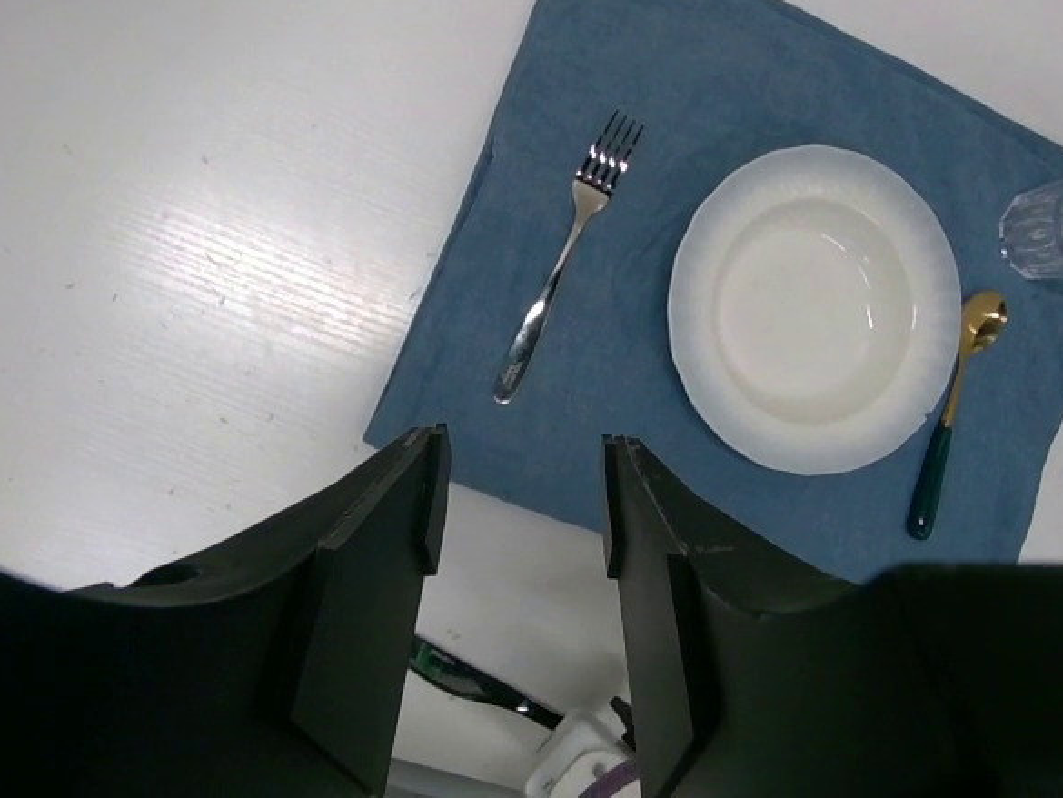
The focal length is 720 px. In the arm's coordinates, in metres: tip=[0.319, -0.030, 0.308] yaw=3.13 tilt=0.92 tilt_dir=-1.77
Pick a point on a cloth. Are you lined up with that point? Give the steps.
Cloth: pixel (644, 29)
Spot straight below the gripper: (422, 403)
Offset right in the image ≈ 0.135 m
Offset up in the image ≈ 0.238 m
Image right, in the arm's axes = (cos(yaw), sin(yaw)) = (cos(3.13), sin(3.13)) = (-1.000, 0.012)
Image up, in the arm's axes = (-sin(yaw), cos(yaw)) = (-0.012, -1.000)
Move = offset right · image right + offset up · image up = 0.135 · (-1.000, 0.012) + 0.238 · (-0.012, -1.000) = (-0.138, -0.236) m
Goal = tip + move = (0.319, -0.030) + (-0.138, -0.236) = (0.181, -0.266) m
Length of the move = √((-0.138)² + (-0.236)²) = 0.273 m
Lined up (within 0.02 m)? 0.273 ≥ 0.02, so no
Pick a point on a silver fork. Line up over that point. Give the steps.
Silver fork: pixel (607, 160)
Spot straight below the gripper: (422, 403)
Offset right in the image ≈ 0.113 m
Offset up in the image ≈ 0.153 m
Image right, in the arm's axes = (cos(yaw), sin(yaw)) = (cos(3.13), sin(3.13)) = (-1.000, 0.012)
Image up, in the arm's axes = (-sin(yaw), cos(yaw)) = (-0.012, -1.000)
Move = offset right · image right + offset up · image up = 0.113 · (-1.000, 0.012) + 0.153 · (-0.012, -1.000) = (-0.115, -0.152) m
Goal = tip + move = (0.319, -0.030) + (-0.115, -0.152) = (0.204, -0.182) m
Length of the move = √((-0.115)² + (-0.152)²) = 0.191 m
Lined up already (within 0.02 m)? 0.191 ≥ 0.02, so no
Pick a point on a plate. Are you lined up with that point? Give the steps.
Plate: pixel (813, 311)
Spot straight below the gripper: (422, 403)
Offset right in the image ≈ 0.258 m
Offset up in the image ≈ 0.062 m
Image right, in the arm's axes = (cos(yaw), sin(yaw)) = (cos(3.13), sin(3.13)) = (-1.000, 0.012)
Image up, in the arm's axes = (-sin(yaw), cos(yaw)) = (-0.012, -1.000)
Move = offset right · image right + offset up · image up = 0.258 · (-1.000, 0.012) + 0.062 · (-0.012, -1.000) = (-0.259, -0.059) m
Goal = tip + move = (0.319, -0.030) + (-0.259, -0.059) = (0.060, -0.089) m
Length of the move = √((-0.259)² + (-0.059)²) = 0.266 m
Lined up (within 0.02 m)? 0.266 ≥ 0.02, so no
